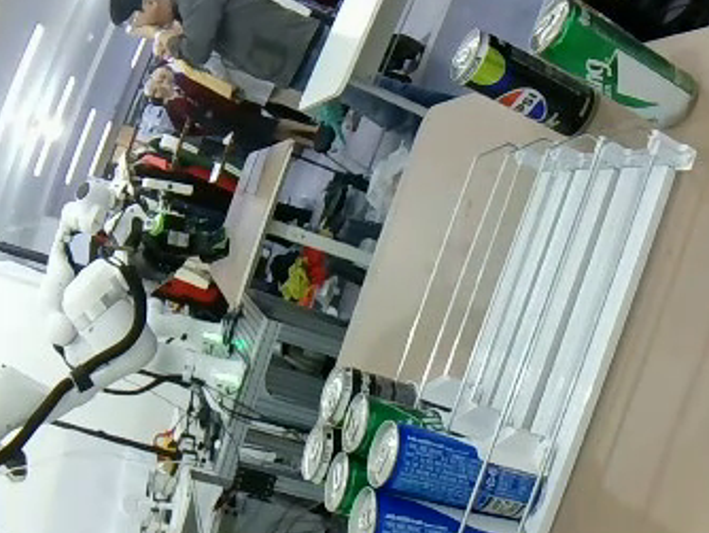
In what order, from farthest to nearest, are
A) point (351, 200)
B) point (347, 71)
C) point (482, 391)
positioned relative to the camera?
point (351, 200) → point (347, 71) → point (482, 391)

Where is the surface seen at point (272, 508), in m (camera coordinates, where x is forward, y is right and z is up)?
(3.417, -0.395, -1.097)

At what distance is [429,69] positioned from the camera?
13.199 feet

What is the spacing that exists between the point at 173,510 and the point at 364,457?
229.7cm

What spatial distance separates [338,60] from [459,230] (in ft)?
4.539

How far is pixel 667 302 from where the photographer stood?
0.525 m

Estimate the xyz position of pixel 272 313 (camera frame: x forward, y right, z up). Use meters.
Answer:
(2.838, -0.303, -0.167)

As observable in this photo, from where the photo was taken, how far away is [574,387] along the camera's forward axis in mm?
587

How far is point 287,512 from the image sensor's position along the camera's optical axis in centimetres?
343.8

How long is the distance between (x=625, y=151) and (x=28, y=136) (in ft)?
17.605

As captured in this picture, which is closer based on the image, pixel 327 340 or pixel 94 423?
pixel 327 340

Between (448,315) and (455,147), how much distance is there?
0.280 m

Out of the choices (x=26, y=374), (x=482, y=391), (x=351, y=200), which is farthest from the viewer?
(x=351, y=200)

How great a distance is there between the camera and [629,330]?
555 millimetres

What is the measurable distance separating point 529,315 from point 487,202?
8.91 inches

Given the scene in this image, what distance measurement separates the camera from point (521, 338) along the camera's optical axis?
693 millimetres

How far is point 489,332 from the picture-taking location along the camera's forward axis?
0.752 m

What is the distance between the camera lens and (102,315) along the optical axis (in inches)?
45.43

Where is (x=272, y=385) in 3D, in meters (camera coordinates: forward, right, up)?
(2.832, -0.308, -0.434)

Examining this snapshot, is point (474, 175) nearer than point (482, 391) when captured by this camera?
No

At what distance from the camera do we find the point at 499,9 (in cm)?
333.8

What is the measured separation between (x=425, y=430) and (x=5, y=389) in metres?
0.737
